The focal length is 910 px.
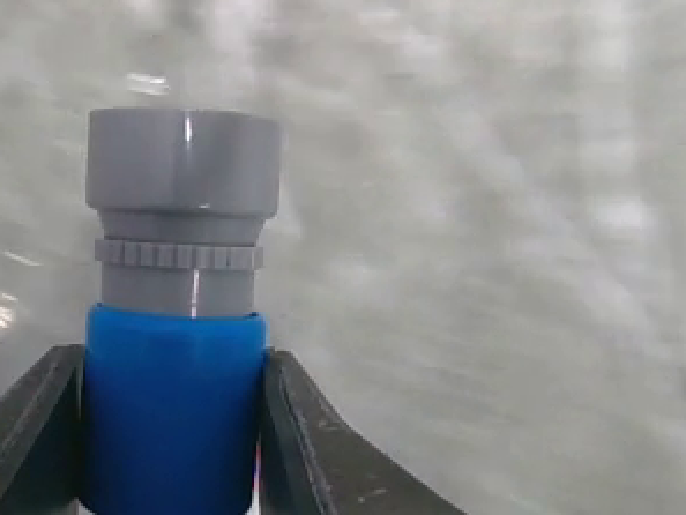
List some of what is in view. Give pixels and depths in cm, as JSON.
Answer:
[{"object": "blue cap", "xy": [172, 419], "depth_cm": 12.3}]

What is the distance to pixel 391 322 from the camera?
311mm

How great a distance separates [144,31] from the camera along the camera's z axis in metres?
0.291

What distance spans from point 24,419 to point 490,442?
237 millimetres

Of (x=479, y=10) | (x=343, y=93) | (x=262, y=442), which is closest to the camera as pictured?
(x=262, y=442)

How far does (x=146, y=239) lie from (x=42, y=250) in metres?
0.163

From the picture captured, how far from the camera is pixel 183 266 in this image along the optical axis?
0.123 meters

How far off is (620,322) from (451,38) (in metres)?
0.119

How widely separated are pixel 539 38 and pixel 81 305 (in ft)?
0.629

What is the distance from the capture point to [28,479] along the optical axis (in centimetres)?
8.5

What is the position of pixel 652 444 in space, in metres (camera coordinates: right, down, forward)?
(0.109, 0.067, 0.342)

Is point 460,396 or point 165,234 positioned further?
point 460,396

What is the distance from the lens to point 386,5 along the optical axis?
323mm

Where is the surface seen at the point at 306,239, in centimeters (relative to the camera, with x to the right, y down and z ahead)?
(-1.3, -0.6, 30.4)

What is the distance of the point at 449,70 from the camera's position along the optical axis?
1.079 feet

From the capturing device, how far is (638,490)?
33.8cm

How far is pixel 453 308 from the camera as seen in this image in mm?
320

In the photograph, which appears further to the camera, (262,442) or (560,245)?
(560,245)
